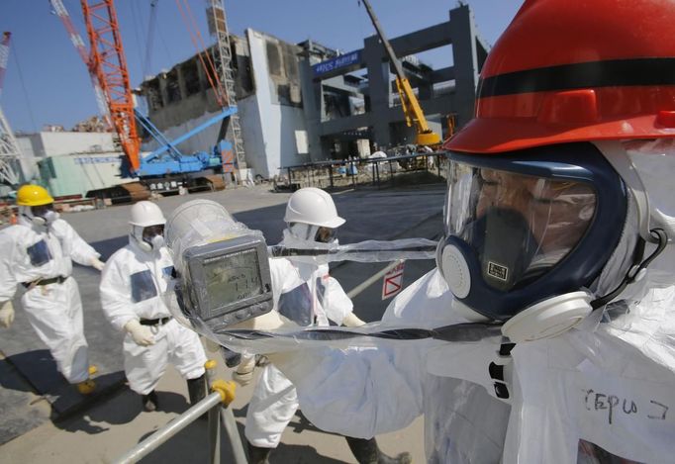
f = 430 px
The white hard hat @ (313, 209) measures 18 cm across.
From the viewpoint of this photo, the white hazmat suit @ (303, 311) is 207 cm away.
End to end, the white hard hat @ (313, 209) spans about 30 cm.
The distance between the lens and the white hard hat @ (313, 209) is 220 cm.
